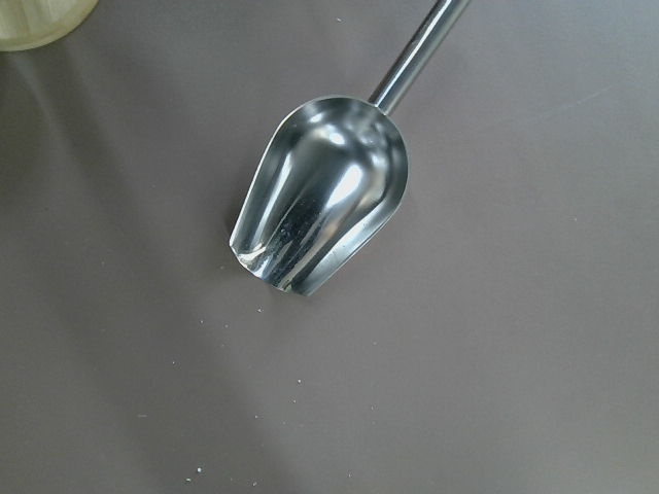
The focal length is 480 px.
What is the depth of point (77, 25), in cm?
33.6
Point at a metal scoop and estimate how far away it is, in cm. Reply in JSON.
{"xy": [331, 179], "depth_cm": 33.1}
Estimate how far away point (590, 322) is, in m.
0.382
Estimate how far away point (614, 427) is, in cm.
39.0
